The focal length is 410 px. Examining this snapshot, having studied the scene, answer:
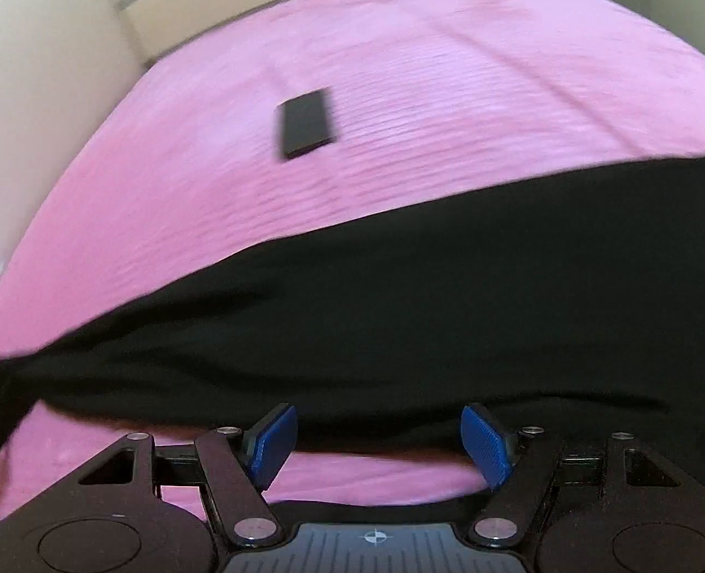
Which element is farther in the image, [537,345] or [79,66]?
[79,66]

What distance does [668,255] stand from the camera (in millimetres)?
212

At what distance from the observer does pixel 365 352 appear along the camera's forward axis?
0.785 feet

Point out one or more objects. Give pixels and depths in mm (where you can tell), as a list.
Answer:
- black garment (486,305): 233 mm
- pink bedspread (430,68)

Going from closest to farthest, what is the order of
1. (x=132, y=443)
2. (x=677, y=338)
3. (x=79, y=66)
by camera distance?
(x=132, y=443) < (x=677, y=338) < (x=79, y=66)

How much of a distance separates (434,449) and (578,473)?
0.426ft

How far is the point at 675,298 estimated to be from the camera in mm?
194

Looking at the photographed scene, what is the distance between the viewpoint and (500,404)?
196mm

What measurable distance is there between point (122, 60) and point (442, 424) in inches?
60.51

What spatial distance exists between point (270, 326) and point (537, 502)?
23.0 centimetres

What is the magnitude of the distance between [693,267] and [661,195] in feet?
0.23

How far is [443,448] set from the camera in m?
0.20

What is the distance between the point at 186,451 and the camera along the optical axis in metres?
0.09

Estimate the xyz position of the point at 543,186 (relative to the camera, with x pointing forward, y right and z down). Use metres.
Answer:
(0.280, 0.142, -0.078)

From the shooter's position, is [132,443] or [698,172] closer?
[132,443]

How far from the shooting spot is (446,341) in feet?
0.75

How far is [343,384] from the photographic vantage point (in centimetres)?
22.9

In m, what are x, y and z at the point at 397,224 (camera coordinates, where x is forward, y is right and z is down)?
(0.296, 0.033, -0.045)
